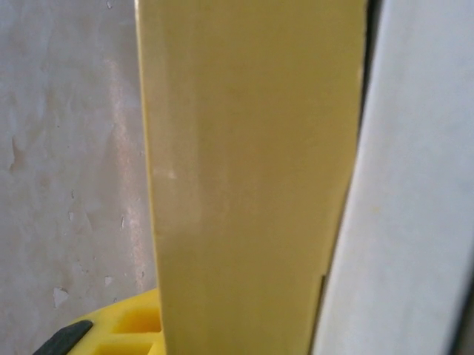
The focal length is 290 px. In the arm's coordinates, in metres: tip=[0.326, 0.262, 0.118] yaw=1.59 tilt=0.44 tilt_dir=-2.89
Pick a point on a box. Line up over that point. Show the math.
Box: at (244, 186)
Spot straight below the gripper: (239, 290)
Gap right in the picture ≈ 0.006 m
Gap up in the picture ≈ 0.035 m
Picture right, in the arm's axes = (cos(yaw), sin(yaw)) = (cos(1.59), sin(1.59)) = (-0.019, 1.000)
Picture up, in the arm's axes = (-sin(yaw), cos(yaw)) = (-1.000, -0.019)
Move = gap right * picture right + gap up * picture up = 0.006 * (-0.019, 1.000) + 0.035 * (-1.000, -0.019) = (-0.035, 0.005) m
Target = tip + move = (0.326, 0.262) + (-0.035, 0.005) = (0.291, 0.267) m
Length of the move = sqrt((-0.035)^2 + 0.005^2) = 0.035 m
Lined up before the move (within 0.02 m)? 0.035 >= 0.02, so no
